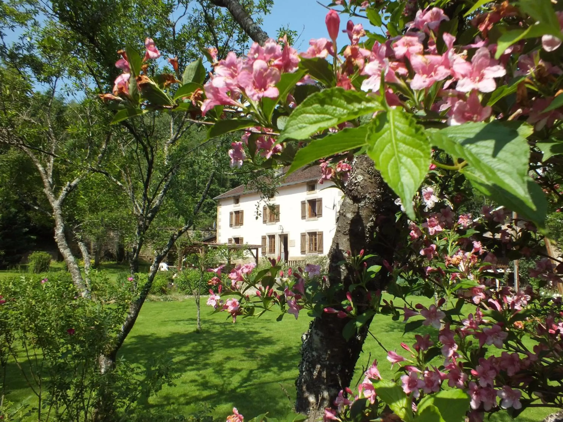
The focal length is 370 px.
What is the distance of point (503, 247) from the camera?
5.28 ft

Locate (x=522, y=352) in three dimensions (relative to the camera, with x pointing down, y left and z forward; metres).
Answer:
(0.51, -0.88, 1.33)

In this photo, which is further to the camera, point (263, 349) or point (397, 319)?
point (263, 349)

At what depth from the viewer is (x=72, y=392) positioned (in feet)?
12.5

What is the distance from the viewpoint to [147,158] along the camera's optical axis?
4.60m

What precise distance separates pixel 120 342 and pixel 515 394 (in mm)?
4204

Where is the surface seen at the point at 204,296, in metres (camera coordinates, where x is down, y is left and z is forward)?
(3.55, 3.18, 15.20)

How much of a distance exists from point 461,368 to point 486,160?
3.35 ft

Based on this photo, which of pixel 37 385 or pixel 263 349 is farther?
pixel 263 349

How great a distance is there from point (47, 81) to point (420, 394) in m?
6.76

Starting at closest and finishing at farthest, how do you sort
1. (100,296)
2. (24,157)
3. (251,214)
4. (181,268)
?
(100,296), (24,157), (181,268), (251,214)

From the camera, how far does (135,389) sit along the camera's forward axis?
3.27m

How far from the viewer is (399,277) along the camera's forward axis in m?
1.69

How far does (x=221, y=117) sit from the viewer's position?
0.89m

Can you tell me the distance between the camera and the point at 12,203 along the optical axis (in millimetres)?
18125

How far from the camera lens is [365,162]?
4.73 ft

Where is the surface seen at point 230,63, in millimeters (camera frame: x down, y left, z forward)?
(-298, 104, 744)

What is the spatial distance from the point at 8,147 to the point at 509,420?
807 cm

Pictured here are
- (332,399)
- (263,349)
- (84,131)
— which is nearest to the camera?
(332,399)

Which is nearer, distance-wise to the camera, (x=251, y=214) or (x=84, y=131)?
(x=84, y=131)

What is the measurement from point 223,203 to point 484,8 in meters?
26.6

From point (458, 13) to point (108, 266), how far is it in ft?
96.0

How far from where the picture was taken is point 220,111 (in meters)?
0.81
